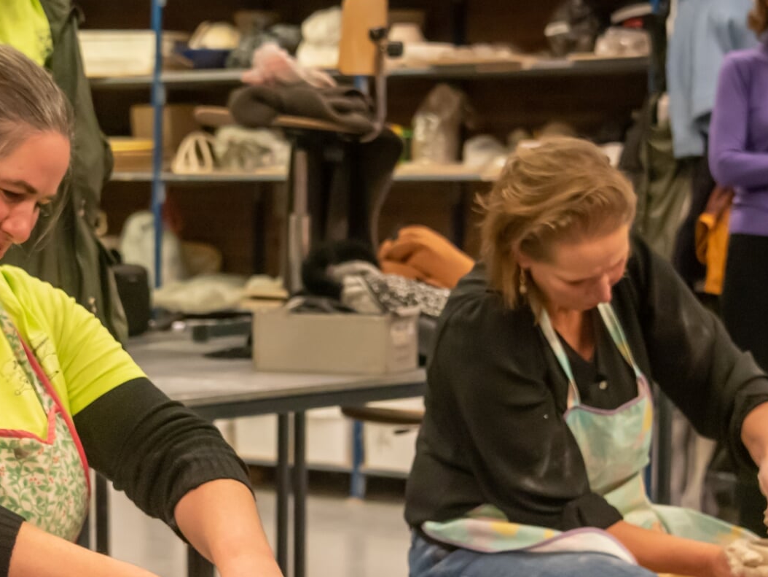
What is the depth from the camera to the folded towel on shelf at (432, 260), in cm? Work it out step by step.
Opposite edges: (381, 244), (472, 268)
Physical span across the view ≈ 22.8 cm
Span in the image = √((472 - 381)² + (268 - 244)²) = 94 px
Focal length ≈ 1570 px
Distance = focal length · physical span / span in the image = 1570 · 22.8 / 94 = 380.8 cm
